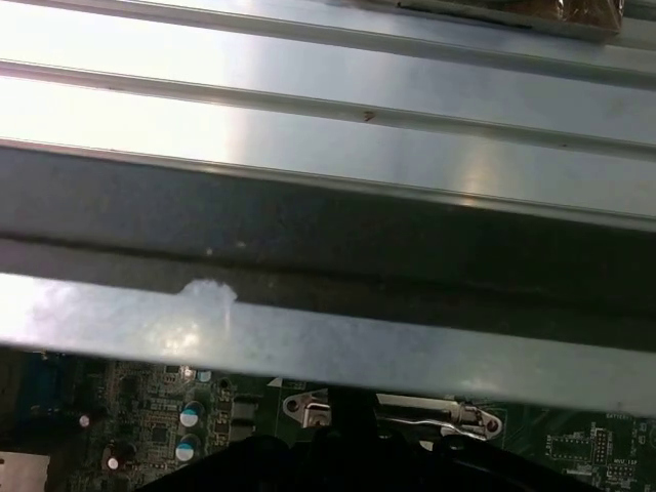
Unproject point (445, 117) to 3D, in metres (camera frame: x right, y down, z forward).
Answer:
(0.065, -0.074, 0.223)

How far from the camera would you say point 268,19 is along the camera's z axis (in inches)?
8.55

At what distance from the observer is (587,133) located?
0.225 m

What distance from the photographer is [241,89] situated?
0.215m

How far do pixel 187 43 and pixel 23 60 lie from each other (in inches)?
3.22

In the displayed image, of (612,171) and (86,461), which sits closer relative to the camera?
(86,461)

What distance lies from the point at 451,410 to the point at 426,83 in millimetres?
171

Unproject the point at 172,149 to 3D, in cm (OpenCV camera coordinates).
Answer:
(-8.1, -5.3, 21.1)

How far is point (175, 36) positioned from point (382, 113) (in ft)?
0.383

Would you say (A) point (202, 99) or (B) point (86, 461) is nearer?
(B) point (86, 461)

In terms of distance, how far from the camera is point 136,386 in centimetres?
18.6

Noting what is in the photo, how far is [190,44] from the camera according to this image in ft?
0.694

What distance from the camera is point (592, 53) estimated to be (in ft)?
0.744

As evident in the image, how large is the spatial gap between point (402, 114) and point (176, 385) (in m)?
0.181

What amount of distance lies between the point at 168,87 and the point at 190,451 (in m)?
0.180

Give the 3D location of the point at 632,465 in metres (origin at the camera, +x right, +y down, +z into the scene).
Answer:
(0.149, 0.105, 0.196)

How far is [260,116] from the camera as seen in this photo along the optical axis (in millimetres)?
217

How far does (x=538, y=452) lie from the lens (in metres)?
0.194

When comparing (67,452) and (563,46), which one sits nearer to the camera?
(67,452)

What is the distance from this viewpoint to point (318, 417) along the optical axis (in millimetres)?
185

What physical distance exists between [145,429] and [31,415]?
48 mm
